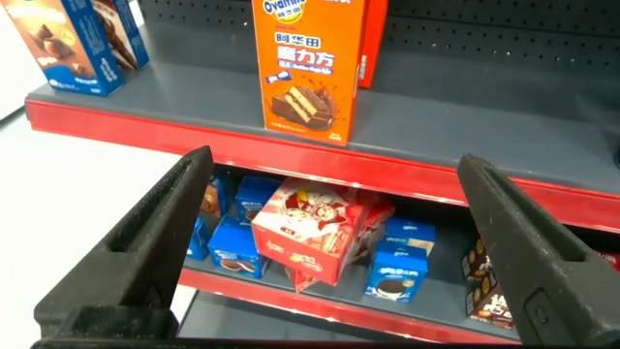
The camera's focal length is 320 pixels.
Q1. Would you mind estimating how wide the blue cookie box at column 399, row 263 is? Roughly is fine.
A1. My estimate is 97 millimetres.

Q2. How far into the scene is the orange cardboard box at column 308, row 29, counting from the camera? Roughly is fine.
A2. About 275 millimetres.

Q3. Tell me the distance from the viewpoint to the blue cookie box at column 399, row 263. Roughly is fine.
A3. Estimated at 587 millimetres.

